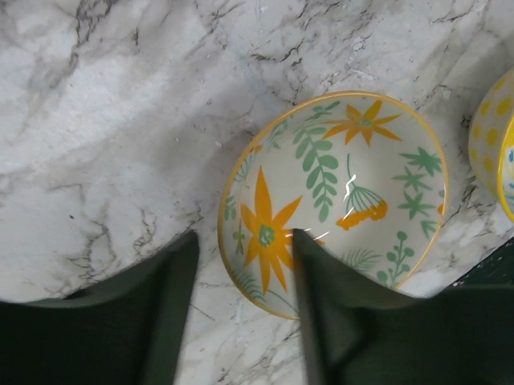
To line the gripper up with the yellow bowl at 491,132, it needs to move 13.5 centimeters to the right.
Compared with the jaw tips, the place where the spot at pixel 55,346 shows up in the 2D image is lower.
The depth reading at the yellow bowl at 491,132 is 17.0 centimeters.
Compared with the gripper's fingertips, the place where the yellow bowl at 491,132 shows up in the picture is higher.
